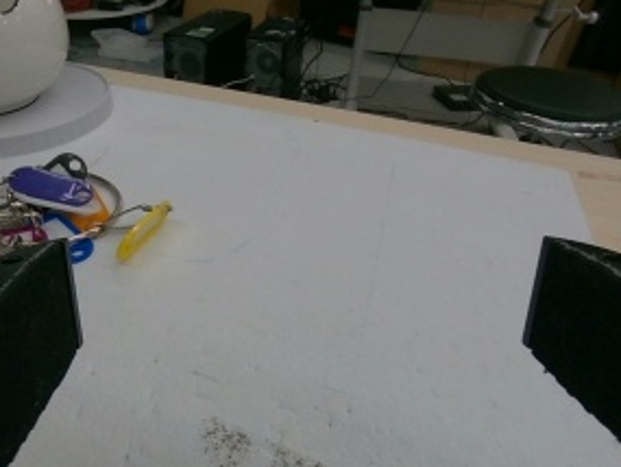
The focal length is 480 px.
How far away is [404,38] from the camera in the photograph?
1837 mm

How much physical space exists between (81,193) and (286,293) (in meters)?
0.136

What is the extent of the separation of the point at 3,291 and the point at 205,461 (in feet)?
0.417

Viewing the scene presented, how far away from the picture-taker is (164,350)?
202 millimetres

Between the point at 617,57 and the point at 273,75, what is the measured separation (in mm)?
1543

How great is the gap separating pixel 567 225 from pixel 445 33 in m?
1.714

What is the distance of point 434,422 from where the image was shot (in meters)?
0.194

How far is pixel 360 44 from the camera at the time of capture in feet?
5.667

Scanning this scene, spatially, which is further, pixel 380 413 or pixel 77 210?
pixel 77 210

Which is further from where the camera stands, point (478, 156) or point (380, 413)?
point (478, 156)

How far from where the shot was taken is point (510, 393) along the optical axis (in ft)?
0.688

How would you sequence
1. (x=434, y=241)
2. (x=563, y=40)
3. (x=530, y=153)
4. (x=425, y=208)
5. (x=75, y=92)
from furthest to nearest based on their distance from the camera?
(x=563, y=40) → (x=530, y=153) → (x=75, y=92) → (x=425, y=208) → (x=434, y=241)

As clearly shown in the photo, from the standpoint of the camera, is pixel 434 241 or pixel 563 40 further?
pixel 563 40

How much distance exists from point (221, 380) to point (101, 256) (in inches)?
4.04

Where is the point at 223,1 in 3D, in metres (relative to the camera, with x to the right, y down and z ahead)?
(-0.442, -1.171, 2.351)

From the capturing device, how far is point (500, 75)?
1170mm

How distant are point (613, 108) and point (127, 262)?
112.0cm

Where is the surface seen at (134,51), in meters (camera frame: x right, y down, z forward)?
(-0.932, -0.963, 2.406)

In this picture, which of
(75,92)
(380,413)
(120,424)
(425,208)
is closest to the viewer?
(120,424)

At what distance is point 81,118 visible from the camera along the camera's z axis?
0.342m

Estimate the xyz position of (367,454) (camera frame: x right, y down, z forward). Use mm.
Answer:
(21, 82, 179)

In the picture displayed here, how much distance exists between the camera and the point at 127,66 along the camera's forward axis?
2.210 meters

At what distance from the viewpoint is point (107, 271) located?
9.27 inches
